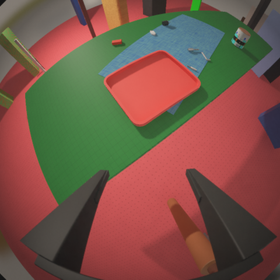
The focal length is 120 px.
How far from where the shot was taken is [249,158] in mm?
1006

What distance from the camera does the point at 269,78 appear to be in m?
1.146

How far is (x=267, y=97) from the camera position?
1127 mm

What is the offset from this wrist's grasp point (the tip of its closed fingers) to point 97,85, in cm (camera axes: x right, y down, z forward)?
(-14.5, -20.1, 25.4)

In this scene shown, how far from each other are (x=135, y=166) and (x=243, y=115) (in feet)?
4.628

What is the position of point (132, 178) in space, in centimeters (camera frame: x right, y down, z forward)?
(-7.3, 34.5, 107.8)

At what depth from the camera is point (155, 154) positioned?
3.623ft

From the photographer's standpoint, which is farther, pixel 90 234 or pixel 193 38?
pixel 90 234

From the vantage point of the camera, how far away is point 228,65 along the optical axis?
0.343 metres

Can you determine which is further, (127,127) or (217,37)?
(217,37)

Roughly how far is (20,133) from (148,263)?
249.2cm

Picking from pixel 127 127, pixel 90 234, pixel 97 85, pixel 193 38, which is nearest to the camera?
pixel 127 127

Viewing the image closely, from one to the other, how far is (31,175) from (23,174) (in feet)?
0.716

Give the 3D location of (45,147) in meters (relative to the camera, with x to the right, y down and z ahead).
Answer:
(-0.313, 0.026, 0.327)

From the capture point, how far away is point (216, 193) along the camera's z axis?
0.060m

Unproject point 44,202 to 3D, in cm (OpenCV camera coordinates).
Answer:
(-120.0, 77.1, 107.7)

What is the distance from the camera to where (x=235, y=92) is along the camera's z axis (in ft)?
3.851

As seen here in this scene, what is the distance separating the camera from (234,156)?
103.1cm

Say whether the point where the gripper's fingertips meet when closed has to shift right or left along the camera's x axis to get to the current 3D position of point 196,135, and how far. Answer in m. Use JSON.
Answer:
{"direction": "right", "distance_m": 0.544}

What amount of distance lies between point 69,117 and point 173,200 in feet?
3.198

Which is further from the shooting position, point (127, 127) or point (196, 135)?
point (196, 135)

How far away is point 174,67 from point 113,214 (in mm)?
1223

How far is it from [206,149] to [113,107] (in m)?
1.051

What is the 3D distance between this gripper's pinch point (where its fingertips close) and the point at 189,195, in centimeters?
112.5

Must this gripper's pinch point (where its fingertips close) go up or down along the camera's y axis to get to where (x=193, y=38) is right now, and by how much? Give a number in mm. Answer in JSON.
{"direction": "up", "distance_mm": 485}

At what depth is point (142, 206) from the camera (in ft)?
3.341

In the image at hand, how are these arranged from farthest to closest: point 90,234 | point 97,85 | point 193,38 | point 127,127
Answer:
1. point 90,234
2. point 193,38
3. point 97,85
4. point 127,127
